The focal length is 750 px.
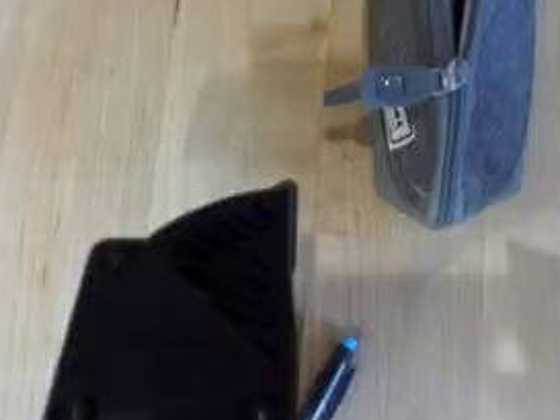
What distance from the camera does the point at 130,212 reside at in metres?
0.423

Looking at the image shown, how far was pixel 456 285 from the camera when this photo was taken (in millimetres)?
393

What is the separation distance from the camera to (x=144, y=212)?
16.61 inches

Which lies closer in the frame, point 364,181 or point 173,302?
point 173,302

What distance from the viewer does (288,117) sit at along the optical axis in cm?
42.0

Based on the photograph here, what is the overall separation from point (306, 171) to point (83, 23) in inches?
6.46

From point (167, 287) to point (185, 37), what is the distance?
329mm

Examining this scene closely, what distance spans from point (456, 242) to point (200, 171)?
14.7 centimetres

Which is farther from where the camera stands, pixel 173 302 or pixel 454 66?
pixel 454 66

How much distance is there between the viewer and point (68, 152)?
0.434 m

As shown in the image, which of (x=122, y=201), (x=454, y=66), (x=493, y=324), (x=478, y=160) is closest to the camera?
(x=454, y=66)

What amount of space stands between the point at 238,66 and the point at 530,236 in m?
0.188

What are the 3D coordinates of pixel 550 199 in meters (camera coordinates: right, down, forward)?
(0.145, -0.006, 0.395)

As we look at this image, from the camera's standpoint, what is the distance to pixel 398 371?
389mm

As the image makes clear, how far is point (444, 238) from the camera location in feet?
1.306

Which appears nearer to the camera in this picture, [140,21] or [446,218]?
[446,218]

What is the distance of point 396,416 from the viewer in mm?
386

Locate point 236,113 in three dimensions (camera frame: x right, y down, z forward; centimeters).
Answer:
(-2.4, -5.5, 42.5)

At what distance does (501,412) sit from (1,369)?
26.7 centimetres

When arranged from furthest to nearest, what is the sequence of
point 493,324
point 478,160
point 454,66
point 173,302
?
point 493,324, point 478,160, point 454,66, point 173,302

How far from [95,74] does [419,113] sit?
0.675ft

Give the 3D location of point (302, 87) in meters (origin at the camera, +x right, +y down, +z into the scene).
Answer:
(0.013, -0.070, 0.422)

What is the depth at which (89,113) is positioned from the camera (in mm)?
436
